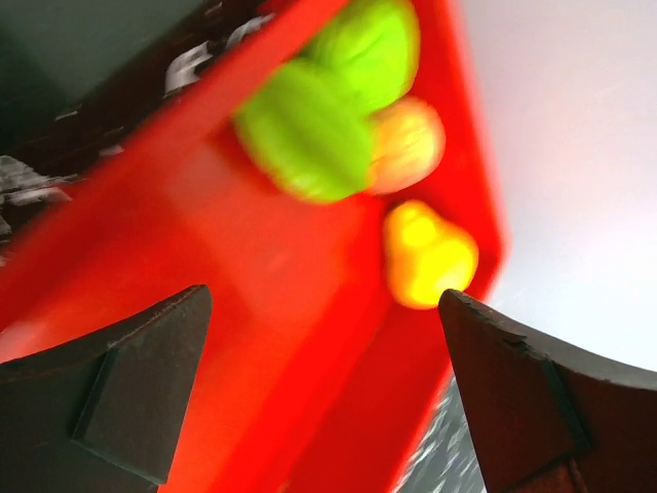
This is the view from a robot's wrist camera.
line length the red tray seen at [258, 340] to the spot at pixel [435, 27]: 22.8 cm.
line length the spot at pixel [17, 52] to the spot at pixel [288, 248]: 16.8 cm.
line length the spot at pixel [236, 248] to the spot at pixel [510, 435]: 18.1 cm.
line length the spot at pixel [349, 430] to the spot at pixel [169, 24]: 30.0 cm.
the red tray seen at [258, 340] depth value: 26.6 cm.
